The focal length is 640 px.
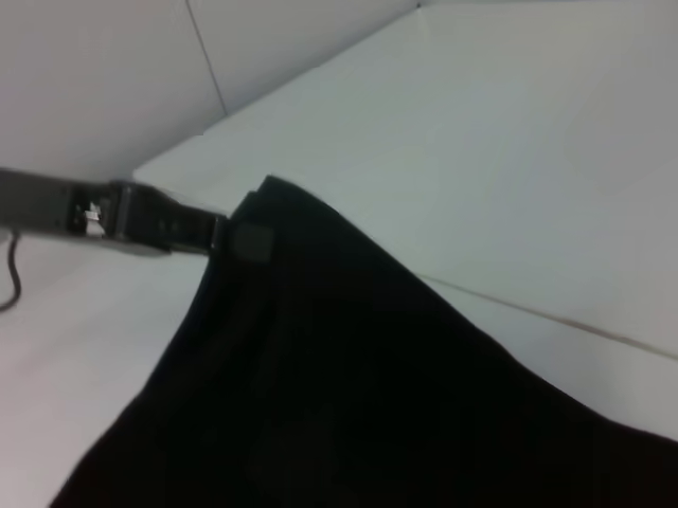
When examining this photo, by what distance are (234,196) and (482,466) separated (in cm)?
40.1

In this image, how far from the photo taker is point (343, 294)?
44.5cm

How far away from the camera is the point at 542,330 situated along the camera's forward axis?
381 mm

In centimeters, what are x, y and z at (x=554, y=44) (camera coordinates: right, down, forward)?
(25.0, -25.2, 77.4)

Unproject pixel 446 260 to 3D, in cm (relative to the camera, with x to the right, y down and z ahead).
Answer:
(7.3, 0.4, 46.2)

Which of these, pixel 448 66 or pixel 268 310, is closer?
pixel 268 310

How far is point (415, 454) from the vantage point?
32.5cm

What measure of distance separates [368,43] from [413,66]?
0.157 metres

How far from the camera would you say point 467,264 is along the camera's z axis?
0.454 meters

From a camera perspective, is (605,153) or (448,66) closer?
(605,153)

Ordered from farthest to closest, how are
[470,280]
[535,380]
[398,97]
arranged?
[398,97], [470,280], [535,380]

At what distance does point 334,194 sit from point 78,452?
307mm

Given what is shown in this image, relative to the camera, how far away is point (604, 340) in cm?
36.5

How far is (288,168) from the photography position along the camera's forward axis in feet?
2.167

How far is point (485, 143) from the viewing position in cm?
60.2

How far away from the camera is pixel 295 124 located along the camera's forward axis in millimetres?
759

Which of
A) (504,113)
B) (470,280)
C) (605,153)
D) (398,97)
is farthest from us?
(398,97)

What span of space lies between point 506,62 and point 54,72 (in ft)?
1.688

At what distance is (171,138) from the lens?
0.831 metres

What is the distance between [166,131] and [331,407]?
566 mm

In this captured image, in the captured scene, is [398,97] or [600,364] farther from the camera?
[398,97]

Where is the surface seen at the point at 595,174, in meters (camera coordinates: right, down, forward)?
(0.199, -0.065, 0.514)

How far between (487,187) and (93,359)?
333mm
